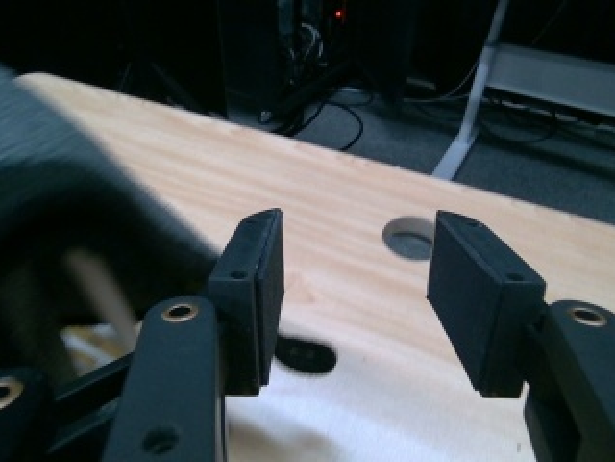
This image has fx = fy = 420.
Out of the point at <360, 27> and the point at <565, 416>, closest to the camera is the point at <565, 416>.
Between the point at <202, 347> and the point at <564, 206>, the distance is 1502 millimeters.
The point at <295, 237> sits 328 millimeters from the camera.
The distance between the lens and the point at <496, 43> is 1298 millimeters.
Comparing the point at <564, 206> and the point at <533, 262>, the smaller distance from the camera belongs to the point at <533, 262>.
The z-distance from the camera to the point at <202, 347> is 61 millimeters.
